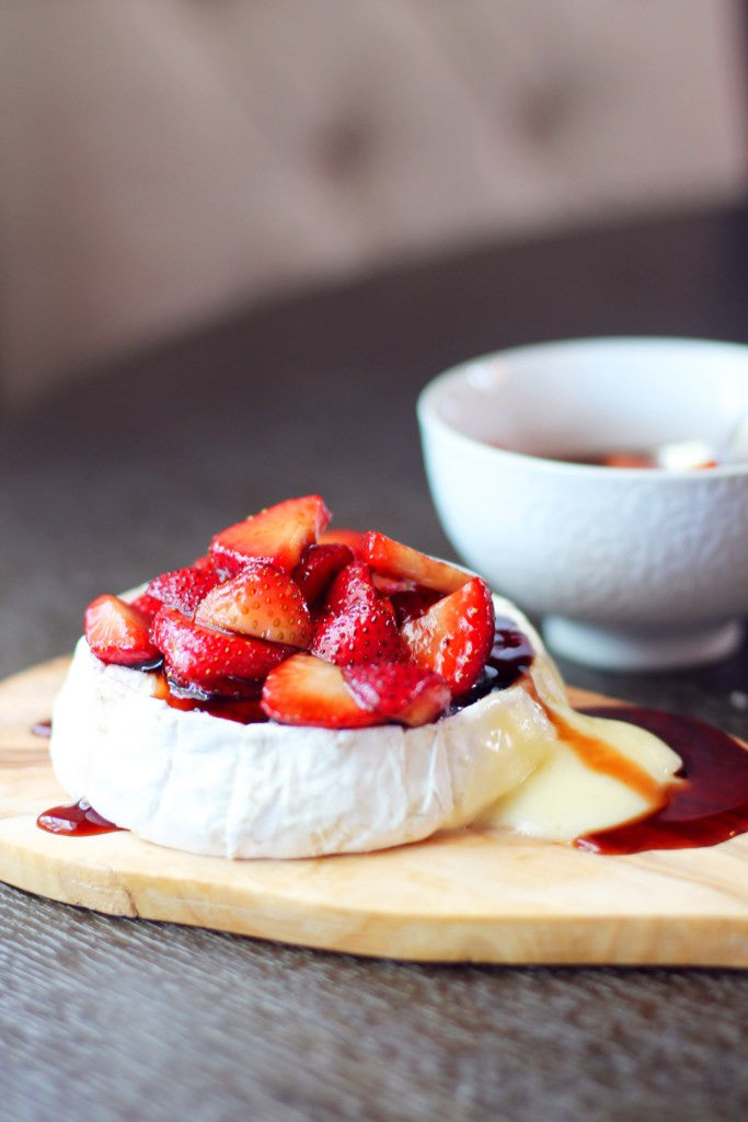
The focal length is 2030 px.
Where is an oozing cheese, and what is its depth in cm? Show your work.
Position in the image: (338, 768)
Edge pixels: (56, 764), (670, 774)
Apparent size = √((670 − 56)² + (774 − 764)²) = 614 px
Real size ≈ 13.3 cm
Distance from the camera = focal length × real size ÷ apparent size = 2030 × 13.3 ÷ 614 = 44.0 cm
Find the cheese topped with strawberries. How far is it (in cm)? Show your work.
Position in the image: (334, 706)
Edge pixels: (69, 674), (675, 755)
Apparent size = √((675 − 69)² + (755 − 674)²) = 611 px
Real size ≈ 13.5 cm
Distance from the camera = focal length × real size ÷ apparent size = 2030 × 13.5 ÷ 611 = 44.9 cm
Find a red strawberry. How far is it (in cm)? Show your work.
Position in the image: (213, 655)
Edge pixels: (151, 638), (267, 671)
Apparent size = √((267 − 151)² + (671 − 638)²) = 121 px
Real size ≈ 2.6 cm
Distance from the camera = focal length × real size ÷ apparent size = 2030 × 2.6 ÷ 121 = 43.6 cm
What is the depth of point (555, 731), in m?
0.460
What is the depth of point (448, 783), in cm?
43.8
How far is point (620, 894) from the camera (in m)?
0.420
